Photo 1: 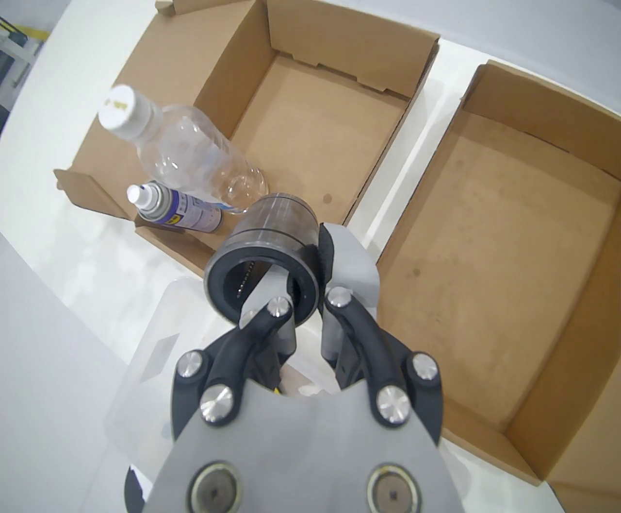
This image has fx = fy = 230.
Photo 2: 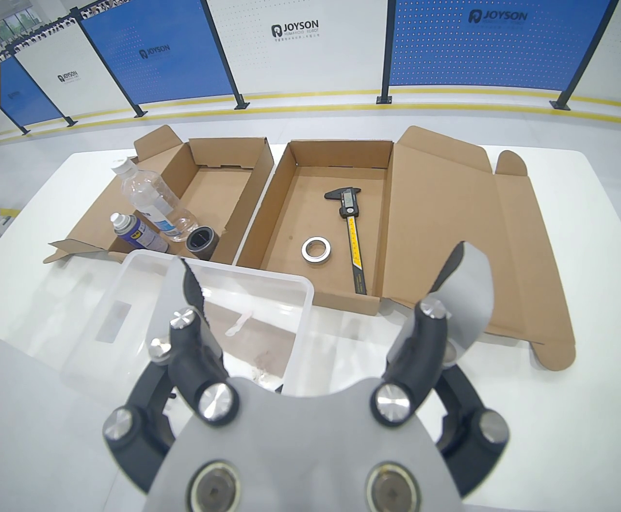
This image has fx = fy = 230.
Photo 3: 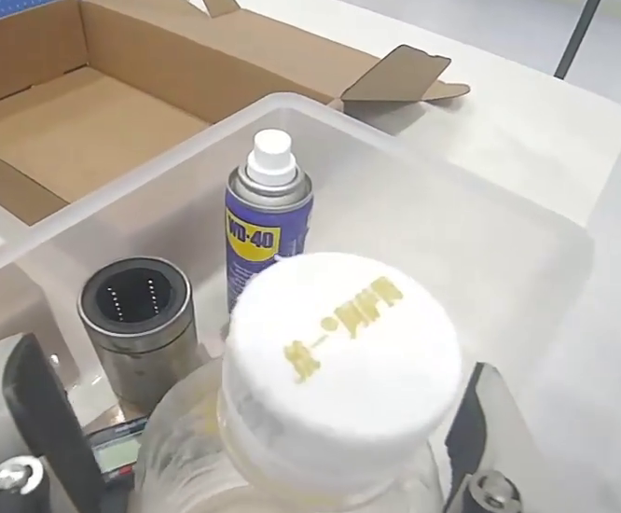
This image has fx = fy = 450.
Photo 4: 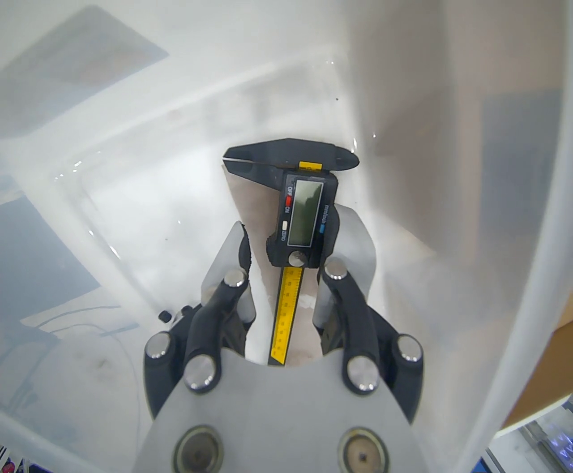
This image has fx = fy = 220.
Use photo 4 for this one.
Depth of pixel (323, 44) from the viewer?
I'd say 9.9 cm.
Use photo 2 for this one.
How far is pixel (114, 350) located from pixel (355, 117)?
Looks like 223.0 cm.
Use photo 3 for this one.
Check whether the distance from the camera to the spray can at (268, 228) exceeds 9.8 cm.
yes
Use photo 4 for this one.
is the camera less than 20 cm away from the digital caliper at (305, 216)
yes
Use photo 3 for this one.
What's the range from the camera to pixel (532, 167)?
Maybe 47.9 cm.
